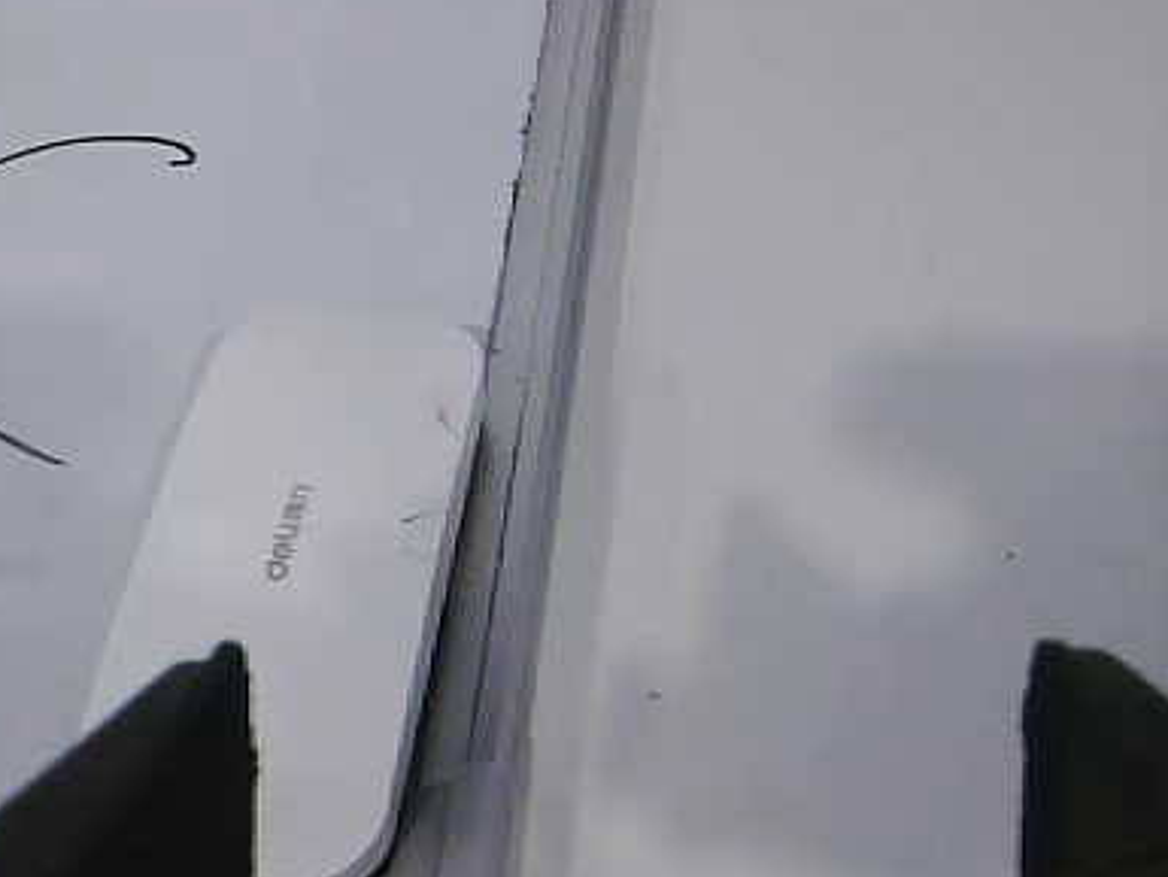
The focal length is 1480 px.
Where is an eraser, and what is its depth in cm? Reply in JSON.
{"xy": [298, 596], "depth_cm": 29.5}
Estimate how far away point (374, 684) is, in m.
0.285
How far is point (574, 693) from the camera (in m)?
0.328
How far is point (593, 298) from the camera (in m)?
0.391
